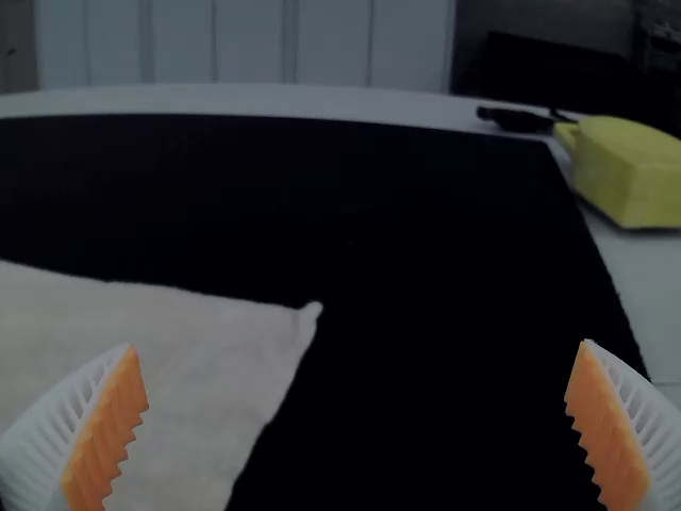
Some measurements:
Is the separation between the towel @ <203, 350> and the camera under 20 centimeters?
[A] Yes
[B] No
B

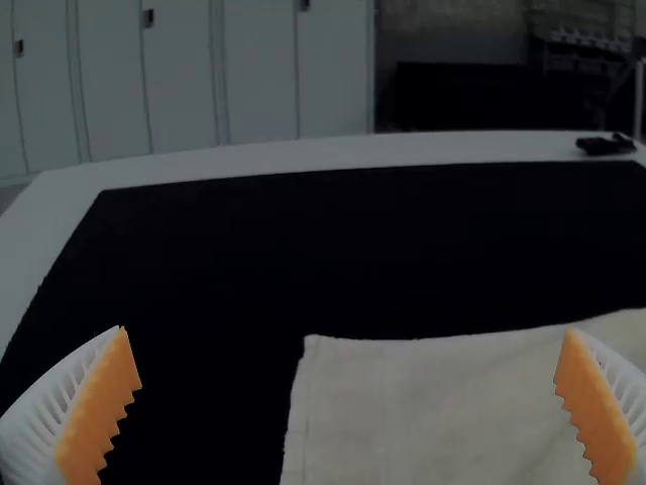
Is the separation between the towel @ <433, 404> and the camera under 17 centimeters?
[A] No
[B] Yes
A

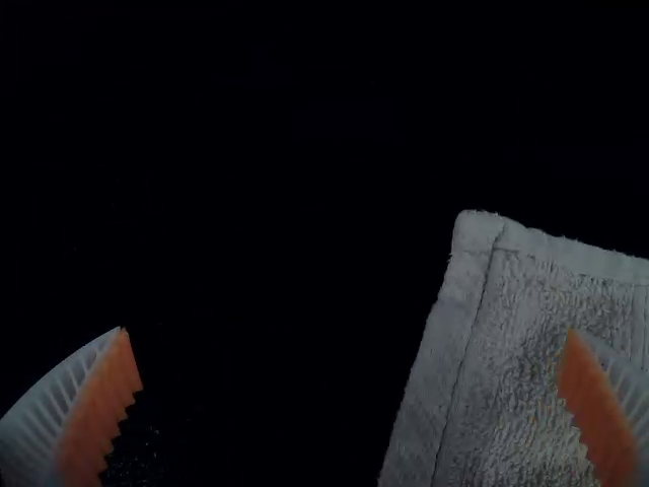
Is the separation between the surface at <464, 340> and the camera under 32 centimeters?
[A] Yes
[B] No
A

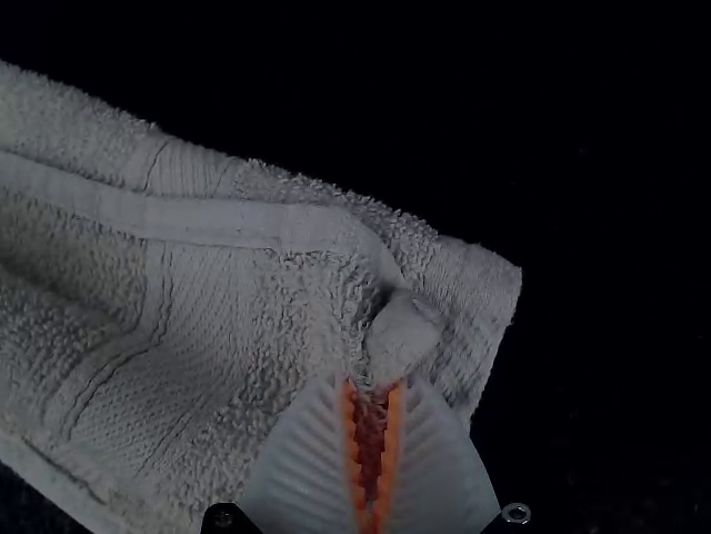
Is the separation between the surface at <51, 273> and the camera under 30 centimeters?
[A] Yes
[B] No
A

